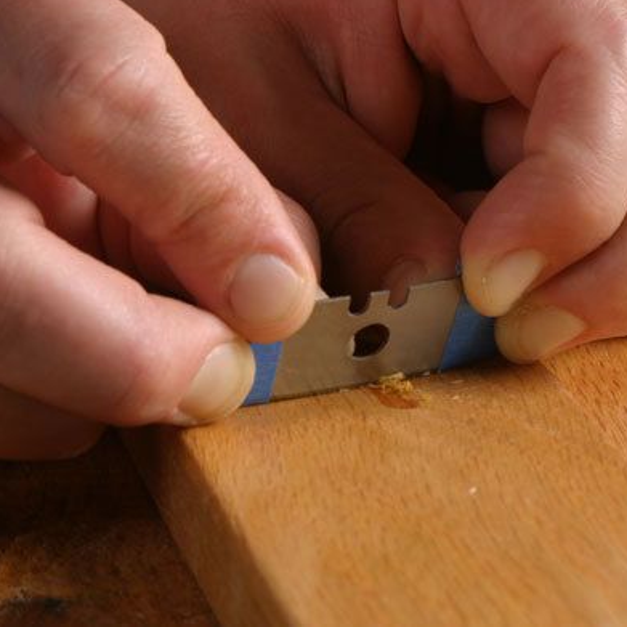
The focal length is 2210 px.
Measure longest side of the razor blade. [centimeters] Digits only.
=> 3.5
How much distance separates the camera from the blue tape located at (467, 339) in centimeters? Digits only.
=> 33.2
